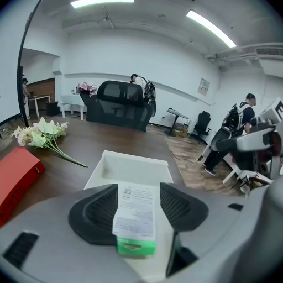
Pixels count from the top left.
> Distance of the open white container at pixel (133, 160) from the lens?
20.4 centimeters
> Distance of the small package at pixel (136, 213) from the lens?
13.8 centimeters
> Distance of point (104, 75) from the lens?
204.6 centimeters
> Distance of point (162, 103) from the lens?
265.9 centimeters
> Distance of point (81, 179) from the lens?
17.0 centimeters
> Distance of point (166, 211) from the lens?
8.9 centimeters
